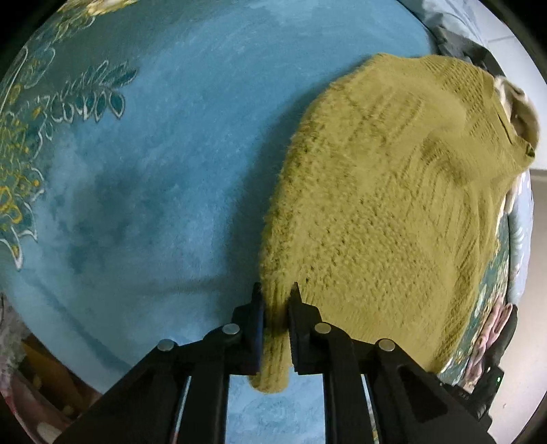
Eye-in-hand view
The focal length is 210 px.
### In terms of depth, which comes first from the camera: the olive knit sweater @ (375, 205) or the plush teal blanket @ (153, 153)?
The plush teal blanket is nearer the lens.

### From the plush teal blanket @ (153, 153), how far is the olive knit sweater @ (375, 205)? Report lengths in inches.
6.6 in or so.

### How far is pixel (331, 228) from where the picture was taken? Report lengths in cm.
The camera is 14.6 cm from pixel (331, 228).

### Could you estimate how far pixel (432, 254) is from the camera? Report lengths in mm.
It's roughly 159 mm from the lens.

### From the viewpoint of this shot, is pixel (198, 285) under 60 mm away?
no

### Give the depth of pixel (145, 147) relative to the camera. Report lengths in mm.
Maybe 117 mm.

